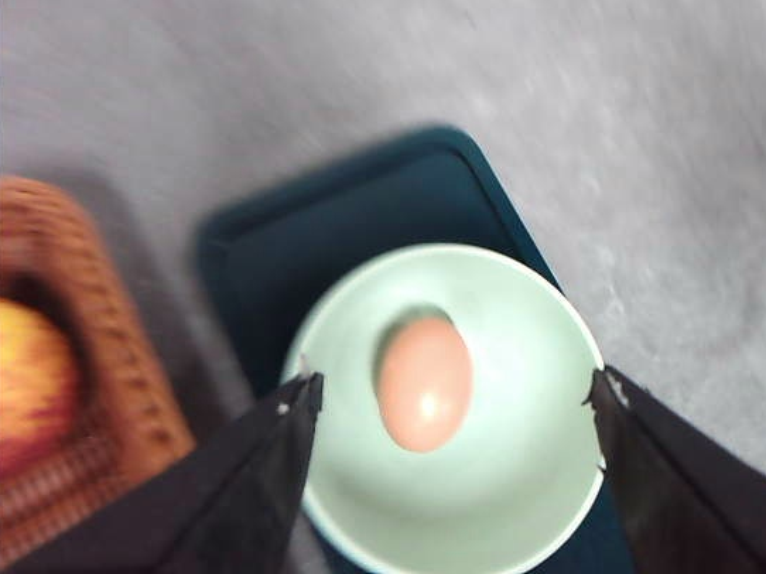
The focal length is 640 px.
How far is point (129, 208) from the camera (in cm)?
33.3
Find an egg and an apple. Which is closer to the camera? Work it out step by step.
Egg: pixel (424, 382), depth: about 29.6 cm
Apple: pixel (38, 379), depth: about 24.5 cm
Compare the depths: 24.5 < 29.6
Answer: apple
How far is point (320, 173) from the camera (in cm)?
35.1
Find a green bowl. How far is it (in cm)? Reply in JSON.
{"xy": [488, 504], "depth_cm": 29.8}
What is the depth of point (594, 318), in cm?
35.4
